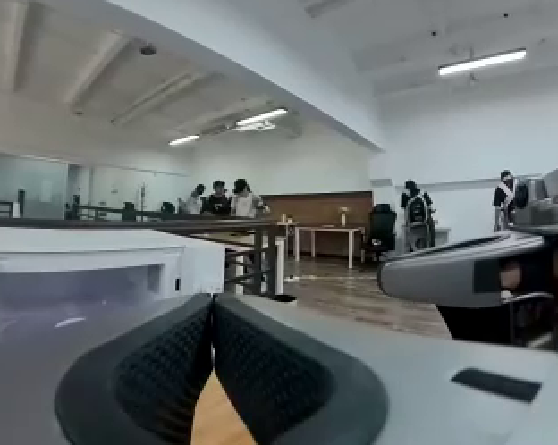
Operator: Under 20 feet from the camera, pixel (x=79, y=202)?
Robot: yep
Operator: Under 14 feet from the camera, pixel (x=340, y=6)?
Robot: yep
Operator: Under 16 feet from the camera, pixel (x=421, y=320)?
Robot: yep
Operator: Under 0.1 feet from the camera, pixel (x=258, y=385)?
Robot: nope
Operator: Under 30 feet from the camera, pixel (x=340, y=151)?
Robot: yep
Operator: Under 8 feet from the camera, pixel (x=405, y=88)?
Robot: nope
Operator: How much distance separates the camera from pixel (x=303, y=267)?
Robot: 15.6 feet
